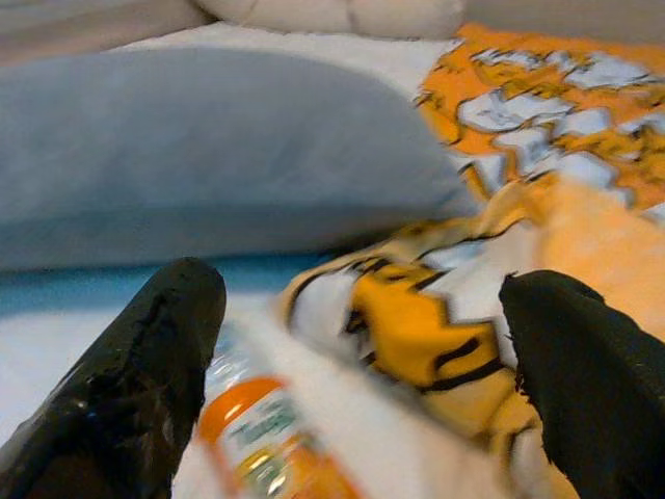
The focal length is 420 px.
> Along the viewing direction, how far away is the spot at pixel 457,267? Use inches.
10.8 inches
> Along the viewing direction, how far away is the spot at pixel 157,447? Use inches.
2.6 inches
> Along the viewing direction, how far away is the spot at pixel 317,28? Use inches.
42.2 inches
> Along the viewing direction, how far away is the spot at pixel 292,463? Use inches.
7.3 inches
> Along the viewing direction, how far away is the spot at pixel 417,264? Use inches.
11.2 inches
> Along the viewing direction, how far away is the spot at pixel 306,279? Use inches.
11.5 inches
